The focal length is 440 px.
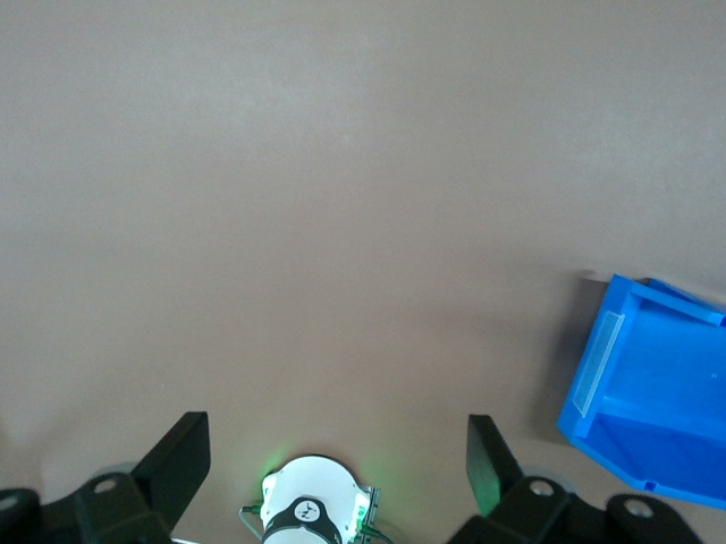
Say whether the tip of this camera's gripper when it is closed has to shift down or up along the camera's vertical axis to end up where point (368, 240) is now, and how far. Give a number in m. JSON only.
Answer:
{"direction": "up", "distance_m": 0.114}

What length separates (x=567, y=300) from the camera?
621mm

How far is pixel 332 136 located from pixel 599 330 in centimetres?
45.9

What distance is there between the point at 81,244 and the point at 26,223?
9.2cm

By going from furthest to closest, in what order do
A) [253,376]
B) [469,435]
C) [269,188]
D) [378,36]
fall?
1. [253,376]
2. [269,188]
3. [378,36]
4. [469,435]

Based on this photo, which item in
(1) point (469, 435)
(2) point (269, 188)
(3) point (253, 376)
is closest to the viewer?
(1) point (469, 435)

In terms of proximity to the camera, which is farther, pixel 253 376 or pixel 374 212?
pixel 253 376

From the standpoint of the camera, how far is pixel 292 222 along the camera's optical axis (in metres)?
0.64

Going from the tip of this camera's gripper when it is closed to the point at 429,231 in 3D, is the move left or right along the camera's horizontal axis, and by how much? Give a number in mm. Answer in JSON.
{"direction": "right", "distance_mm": 99}

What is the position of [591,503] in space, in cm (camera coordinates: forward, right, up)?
(69.5, 35.9, -36.3)

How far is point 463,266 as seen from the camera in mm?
627

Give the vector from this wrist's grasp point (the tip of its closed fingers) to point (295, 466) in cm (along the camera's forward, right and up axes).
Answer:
(56.1, -10.7, -25.2)

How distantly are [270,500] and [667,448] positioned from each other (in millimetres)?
595

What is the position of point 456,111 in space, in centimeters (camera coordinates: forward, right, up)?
(57.7, 11.9, 21.8)

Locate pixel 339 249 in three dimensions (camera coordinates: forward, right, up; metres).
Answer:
(0.641, -0.039, 0.039)

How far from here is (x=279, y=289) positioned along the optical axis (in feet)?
2.19

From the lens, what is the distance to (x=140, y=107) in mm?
618

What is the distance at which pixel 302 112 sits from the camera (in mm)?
597

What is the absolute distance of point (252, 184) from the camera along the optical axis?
0.63 metres

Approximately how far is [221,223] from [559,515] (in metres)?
0.62

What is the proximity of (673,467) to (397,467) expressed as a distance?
38.9cm

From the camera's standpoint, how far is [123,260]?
68.1cm

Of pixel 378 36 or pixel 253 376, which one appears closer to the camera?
pixel 378 36

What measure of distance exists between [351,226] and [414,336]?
189 mm

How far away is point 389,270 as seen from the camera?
0.64 meters

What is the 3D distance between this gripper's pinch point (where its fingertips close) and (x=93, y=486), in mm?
82

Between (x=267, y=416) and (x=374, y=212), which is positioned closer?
(x=374, y=212)
